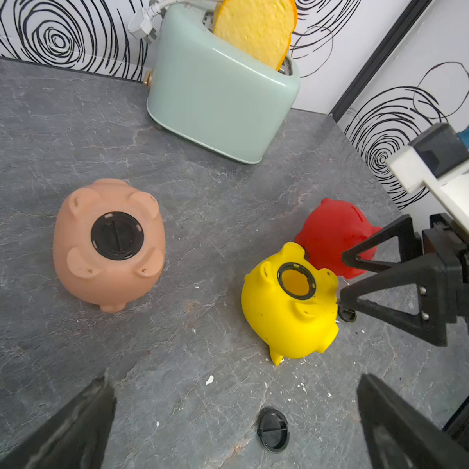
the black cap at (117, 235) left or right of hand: left
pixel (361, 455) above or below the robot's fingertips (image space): below
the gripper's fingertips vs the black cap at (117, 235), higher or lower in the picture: lower
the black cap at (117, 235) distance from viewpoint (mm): 237
